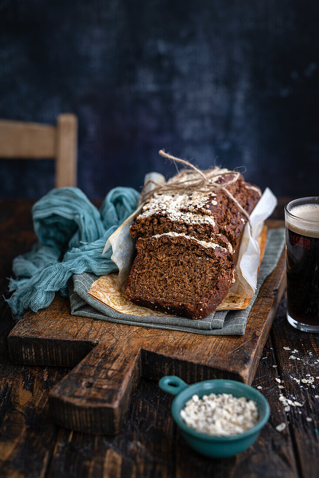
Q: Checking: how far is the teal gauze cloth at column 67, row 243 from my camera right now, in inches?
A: 34.5 in
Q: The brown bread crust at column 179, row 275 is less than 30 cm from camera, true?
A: no
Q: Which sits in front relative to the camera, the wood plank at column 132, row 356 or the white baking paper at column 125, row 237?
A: the wood plank
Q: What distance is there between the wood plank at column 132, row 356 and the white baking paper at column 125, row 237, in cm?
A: 18.7 cm
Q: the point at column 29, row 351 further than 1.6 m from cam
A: no
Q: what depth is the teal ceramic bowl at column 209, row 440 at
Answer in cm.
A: 53.9 cm
